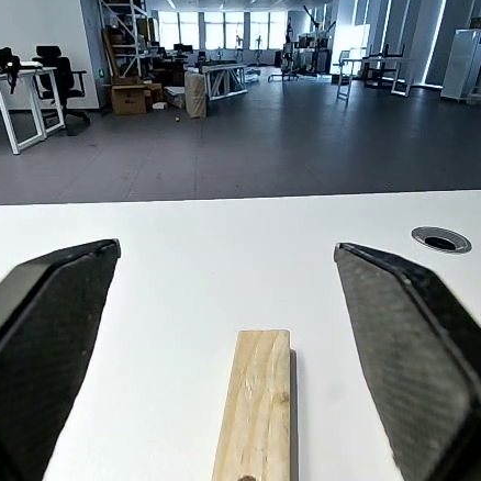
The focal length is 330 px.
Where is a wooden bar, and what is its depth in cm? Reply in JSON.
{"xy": [253, 452], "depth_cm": 16.3}
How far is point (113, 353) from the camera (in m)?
0.237
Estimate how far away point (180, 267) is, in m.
0.330
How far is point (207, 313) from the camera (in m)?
0.273
